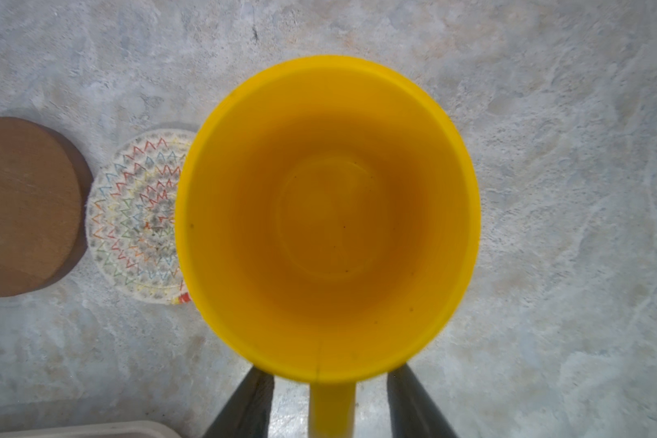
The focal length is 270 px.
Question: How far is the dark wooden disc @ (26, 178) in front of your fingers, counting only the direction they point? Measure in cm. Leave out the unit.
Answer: 10.8

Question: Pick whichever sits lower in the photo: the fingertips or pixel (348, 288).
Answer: the fingertips

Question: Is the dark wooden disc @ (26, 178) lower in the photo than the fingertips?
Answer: no

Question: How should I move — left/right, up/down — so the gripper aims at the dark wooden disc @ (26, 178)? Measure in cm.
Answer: 19.2 to the left and 2.9 up

